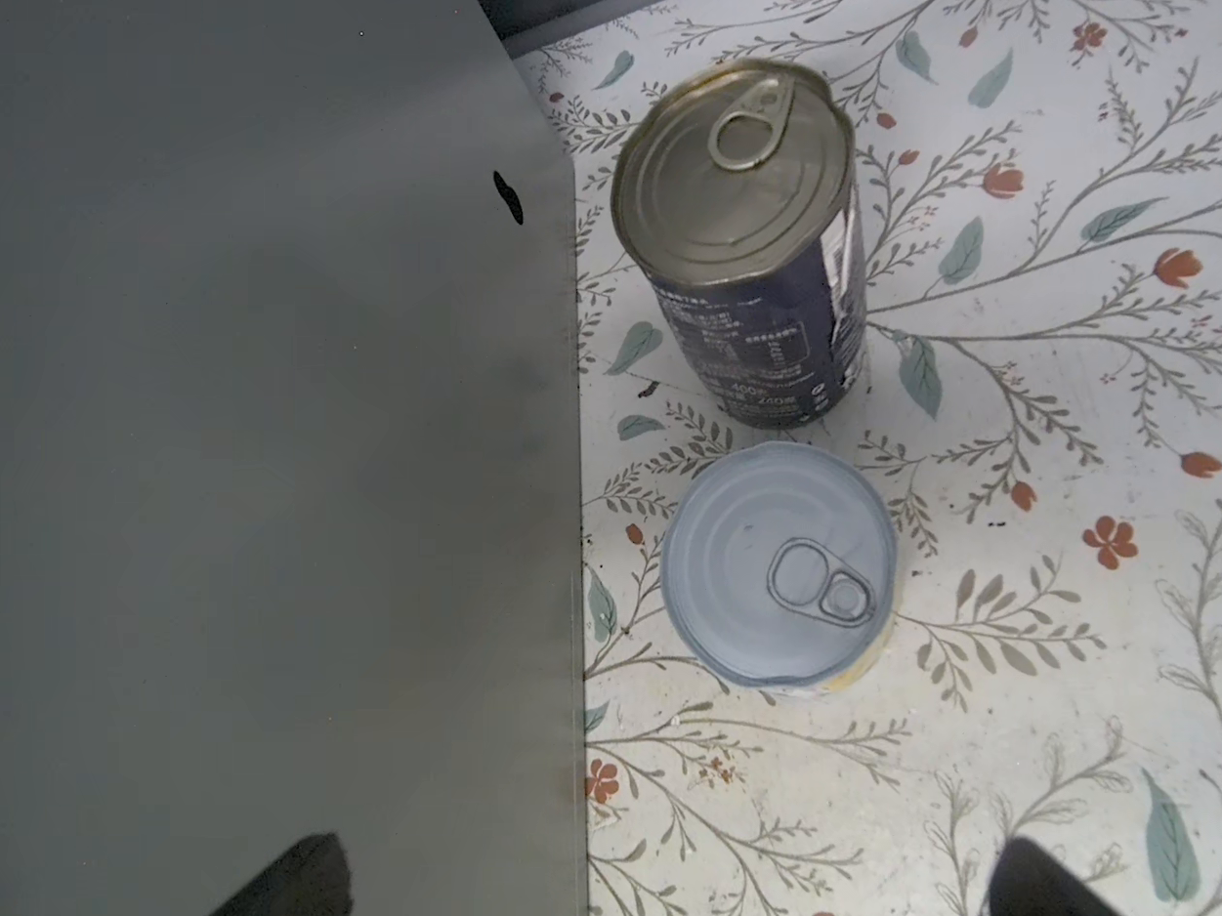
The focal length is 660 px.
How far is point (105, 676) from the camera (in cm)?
10.8
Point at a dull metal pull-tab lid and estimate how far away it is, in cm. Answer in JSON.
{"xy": [763, 103], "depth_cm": 20.0}
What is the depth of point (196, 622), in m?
0.125
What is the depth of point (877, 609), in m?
0.195
